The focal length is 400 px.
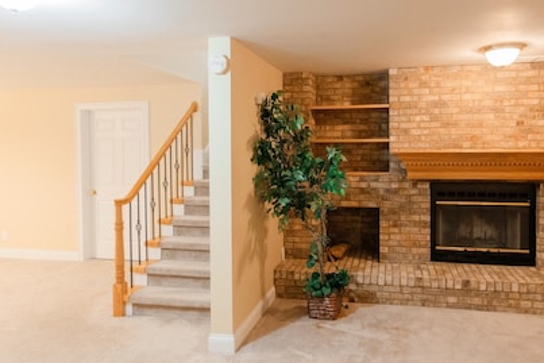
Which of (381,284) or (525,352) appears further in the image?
(381,284)

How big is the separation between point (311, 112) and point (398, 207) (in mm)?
1369

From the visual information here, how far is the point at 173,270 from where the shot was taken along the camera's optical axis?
3.91 m

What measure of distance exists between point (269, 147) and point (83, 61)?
1974mm

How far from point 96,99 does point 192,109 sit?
1.45 m

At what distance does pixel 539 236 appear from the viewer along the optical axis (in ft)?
12.2

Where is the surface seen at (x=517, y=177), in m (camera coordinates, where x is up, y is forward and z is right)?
(0.04, 3.62, 2.35)

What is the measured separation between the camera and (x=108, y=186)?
5.55 metres

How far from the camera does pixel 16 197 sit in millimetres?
5912

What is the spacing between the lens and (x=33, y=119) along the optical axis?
573 cm

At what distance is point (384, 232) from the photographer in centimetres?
415

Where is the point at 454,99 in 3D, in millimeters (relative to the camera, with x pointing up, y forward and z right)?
(825, 3795, 1828)

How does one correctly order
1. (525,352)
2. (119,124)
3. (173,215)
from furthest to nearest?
(119,124) > (173,215) > (525,352)

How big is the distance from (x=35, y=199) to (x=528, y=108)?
6141mm

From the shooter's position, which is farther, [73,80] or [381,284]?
[73,80]

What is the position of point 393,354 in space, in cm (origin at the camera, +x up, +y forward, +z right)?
(-122, 287, 88)

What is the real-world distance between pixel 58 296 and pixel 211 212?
7.81 feet

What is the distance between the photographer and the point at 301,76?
13.6 feet

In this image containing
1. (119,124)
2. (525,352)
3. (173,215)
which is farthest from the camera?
(119,124)

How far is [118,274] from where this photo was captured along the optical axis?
12.6 ft

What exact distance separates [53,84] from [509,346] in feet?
18.3

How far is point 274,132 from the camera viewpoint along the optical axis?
349 cm

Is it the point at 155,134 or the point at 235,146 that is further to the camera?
the point at 155,134
